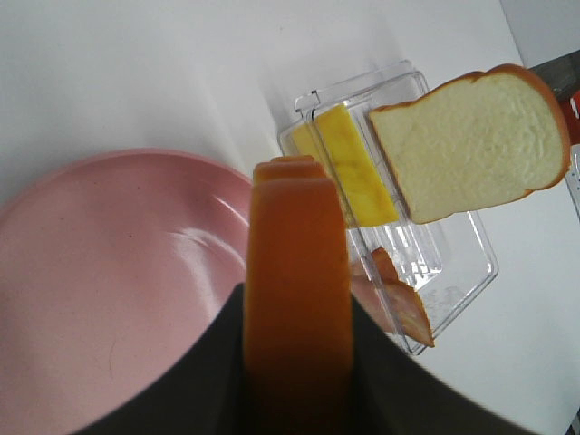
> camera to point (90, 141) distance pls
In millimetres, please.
The depth is 261 mm.
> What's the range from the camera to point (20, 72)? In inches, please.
It's roughly 9.7 in from the lens.
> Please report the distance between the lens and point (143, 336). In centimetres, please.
Roughly 25.3 cm from the viewpoint.
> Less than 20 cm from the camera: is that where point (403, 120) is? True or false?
false
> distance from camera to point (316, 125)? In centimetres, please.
About 29.3 cm from the camera.
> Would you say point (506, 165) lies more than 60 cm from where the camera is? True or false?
false
